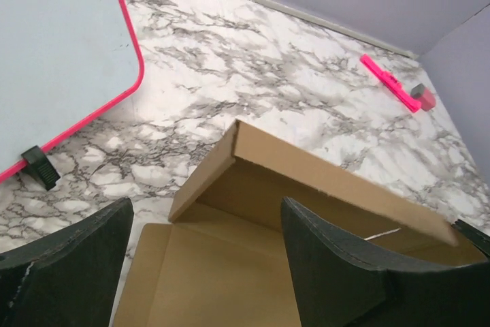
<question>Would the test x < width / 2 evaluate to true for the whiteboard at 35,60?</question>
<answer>Yes</answer>
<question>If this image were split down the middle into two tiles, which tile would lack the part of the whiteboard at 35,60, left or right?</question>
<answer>Right</answer>
